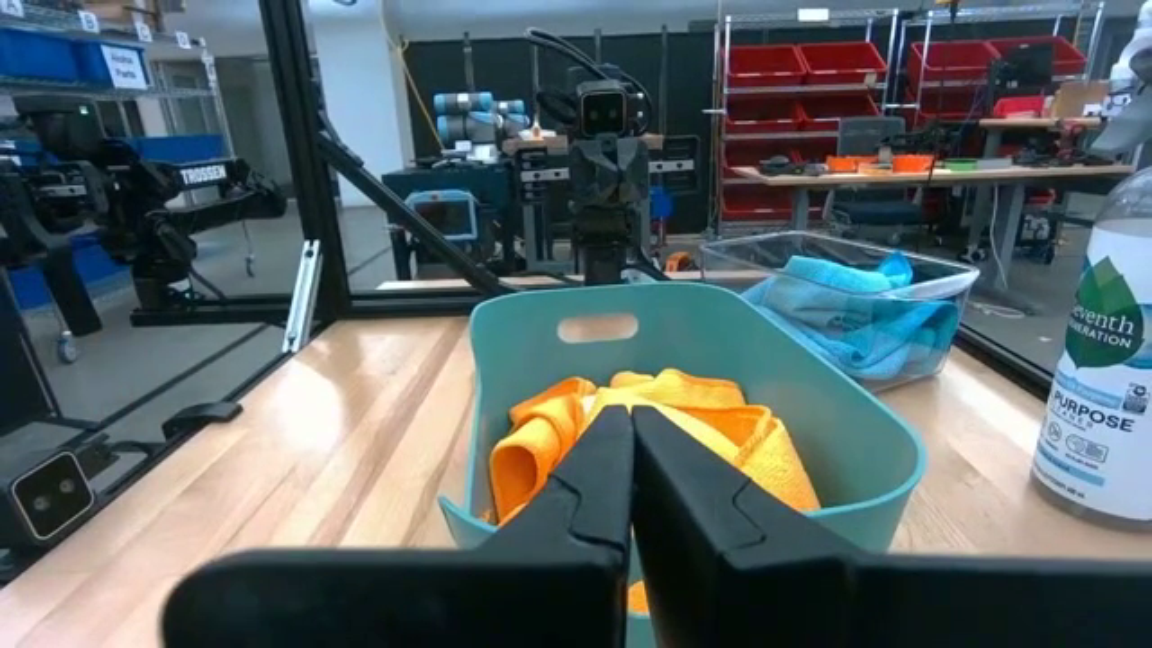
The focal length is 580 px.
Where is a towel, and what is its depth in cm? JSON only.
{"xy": [882, 333], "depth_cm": 50.4}
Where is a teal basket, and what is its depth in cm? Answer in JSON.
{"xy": [706, 335], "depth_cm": 42.2}
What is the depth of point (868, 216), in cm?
344.3
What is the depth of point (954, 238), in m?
3.632
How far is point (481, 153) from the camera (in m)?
2.615
